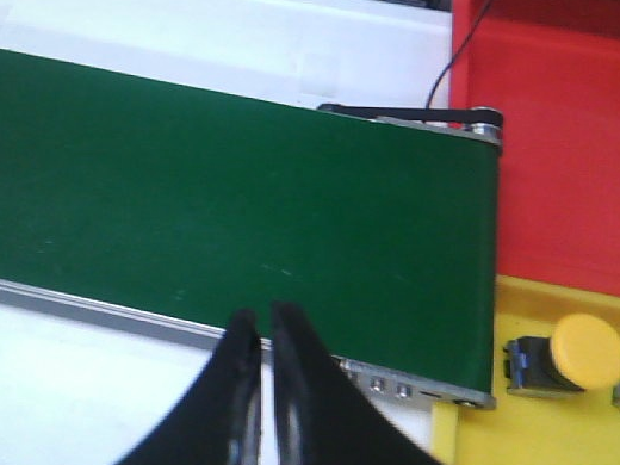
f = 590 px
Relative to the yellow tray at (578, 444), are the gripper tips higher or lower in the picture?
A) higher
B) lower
A

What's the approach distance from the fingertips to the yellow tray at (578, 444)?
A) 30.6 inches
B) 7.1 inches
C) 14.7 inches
B

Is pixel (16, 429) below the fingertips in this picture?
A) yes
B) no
A

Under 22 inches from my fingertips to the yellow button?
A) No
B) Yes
B

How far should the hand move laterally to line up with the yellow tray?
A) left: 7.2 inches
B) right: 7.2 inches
B

